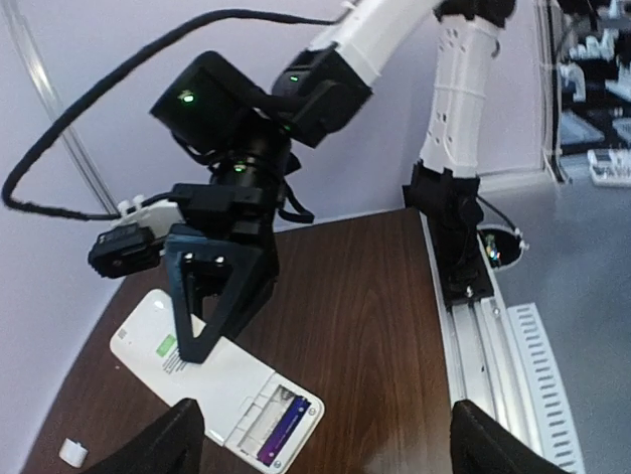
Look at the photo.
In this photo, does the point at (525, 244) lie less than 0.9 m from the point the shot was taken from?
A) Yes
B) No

A)

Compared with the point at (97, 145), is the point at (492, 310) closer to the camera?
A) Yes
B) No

A)

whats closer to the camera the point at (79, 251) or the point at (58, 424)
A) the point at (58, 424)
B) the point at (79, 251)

A)

